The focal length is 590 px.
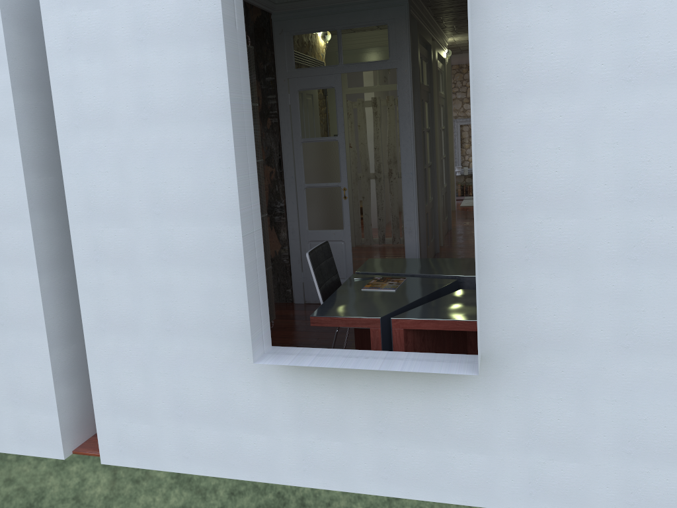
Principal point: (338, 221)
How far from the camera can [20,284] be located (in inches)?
121

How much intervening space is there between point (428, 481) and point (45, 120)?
2631 mm

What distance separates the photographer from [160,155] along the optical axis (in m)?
2.72

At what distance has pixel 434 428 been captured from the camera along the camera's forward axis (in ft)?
8.42

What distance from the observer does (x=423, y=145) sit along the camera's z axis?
650 centimetres

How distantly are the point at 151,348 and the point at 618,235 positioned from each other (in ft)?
7.18

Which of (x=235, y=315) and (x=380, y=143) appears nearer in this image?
(x=235, y=315)

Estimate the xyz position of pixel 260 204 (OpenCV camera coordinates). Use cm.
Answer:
(-56, -12, 420)

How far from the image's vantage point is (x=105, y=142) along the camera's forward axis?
2.79m

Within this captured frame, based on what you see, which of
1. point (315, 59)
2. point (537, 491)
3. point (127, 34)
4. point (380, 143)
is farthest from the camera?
point (380, 143)

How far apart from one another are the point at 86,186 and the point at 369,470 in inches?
75.2

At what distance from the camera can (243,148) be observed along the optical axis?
2474 millimetres

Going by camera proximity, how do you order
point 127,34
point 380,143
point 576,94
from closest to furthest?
point 576,94 → point 127,34 → point 380,143

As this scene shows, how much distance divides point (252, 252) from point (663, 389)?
1.74 m

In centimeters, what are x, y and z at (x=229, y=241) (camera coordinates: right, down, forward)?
(-50, 9, 269)

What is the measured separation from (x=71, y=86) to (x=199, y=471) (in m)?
2.00

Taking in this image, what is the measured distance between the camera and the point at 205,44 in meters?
2.57

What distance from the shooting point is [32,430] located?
3213 mm

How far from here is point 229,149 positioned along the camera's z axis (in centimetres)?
262

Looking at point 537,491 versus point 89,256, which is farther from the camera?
point 89,256

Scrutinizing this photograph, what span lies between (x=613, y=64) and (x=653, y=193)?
499 millimetres

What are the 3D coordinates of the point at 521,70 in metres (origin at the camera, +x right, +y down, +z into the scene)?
(0.70, -0.58, 2.24)

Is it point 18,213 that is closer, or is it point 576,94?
point 576,94
